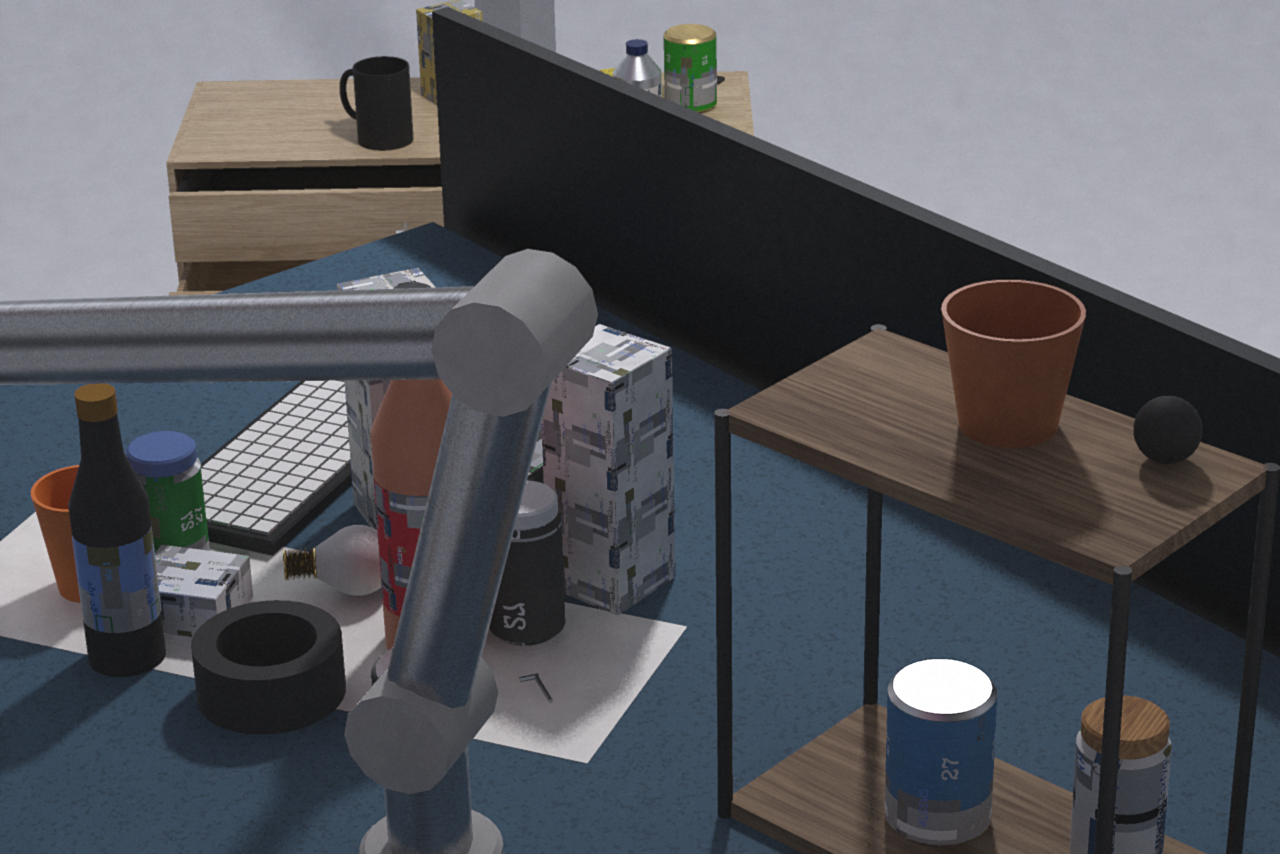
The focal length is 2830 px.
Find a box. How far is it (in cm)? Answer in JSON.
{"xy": [613, 468], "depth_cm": 218.0}
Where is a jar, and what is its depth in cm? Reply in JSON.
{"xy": [532, 573], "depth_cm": 217.0}
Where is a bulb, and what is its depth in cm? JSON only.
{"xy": [341, 561], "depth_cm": 224.5}
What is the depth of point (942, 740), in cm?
189.8
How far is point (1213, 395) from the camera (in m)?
2.169
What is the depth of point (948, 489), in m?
1.757
